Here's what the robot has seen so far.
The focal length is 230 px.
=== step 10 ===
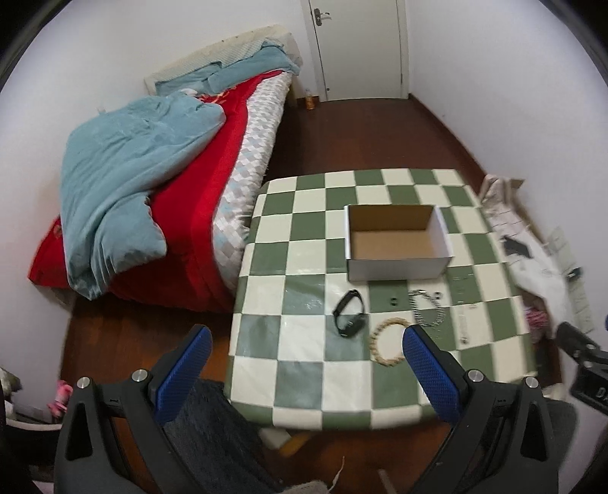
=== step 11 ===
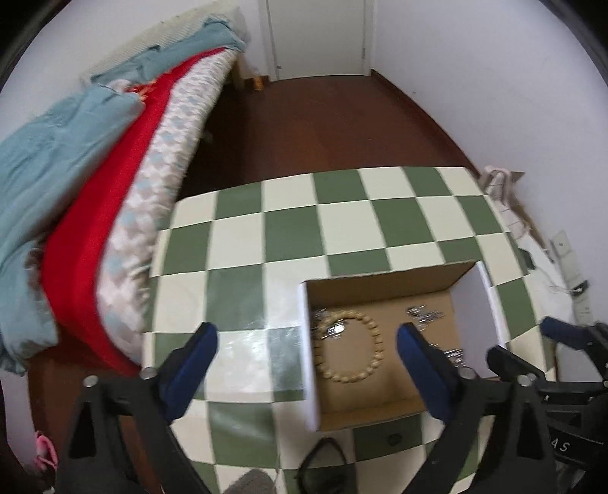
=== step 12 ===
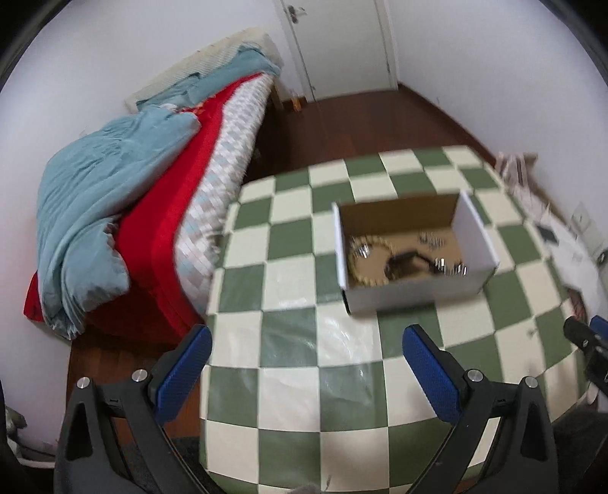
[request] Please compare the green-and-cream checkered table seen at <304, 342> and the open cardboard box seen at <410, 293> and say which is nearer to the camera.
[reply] the open cardboard box
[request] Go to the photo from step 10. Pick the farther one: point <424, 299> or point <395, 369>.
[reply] point <424, 299>
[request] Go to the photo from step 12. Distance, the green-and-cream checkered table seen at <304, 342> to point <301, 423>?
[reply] 10 centimeters
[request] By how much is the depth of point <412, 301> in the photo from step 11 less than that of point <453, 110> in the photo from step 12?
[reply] 79 centimeters
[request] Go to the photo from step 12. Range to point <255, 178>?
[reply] 124 centimeters
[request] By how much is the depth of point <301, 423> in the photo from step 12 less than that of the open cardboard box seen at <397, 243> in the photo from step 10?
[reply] 21 centimeters
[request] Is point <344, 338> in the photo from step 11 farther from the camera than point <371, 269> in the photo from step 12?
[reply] no
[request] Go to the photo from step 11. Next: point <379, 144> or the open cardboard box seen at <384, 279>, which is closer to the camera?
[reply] the open cardboard box seen at <384, 279>
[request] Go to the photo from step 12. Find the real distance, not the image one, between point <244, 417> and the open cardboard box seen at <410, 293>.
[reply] 23 centimeters
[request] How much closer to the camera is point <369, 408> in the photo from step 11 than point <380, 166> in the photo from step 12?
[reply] 22 centimeters
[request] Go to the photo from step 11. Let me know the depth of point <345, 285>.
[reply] 19 centimeters
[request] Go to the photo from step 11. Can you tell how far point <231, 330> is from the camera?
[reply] 23 centimeters
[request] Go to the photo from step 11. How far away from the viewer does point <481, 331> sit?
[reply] 17 centimeters
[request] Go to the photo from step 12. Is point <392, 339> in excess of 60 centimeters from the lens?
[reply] no
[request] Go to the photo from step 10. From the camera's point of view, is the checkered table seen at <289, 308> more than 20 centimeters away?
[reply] yes
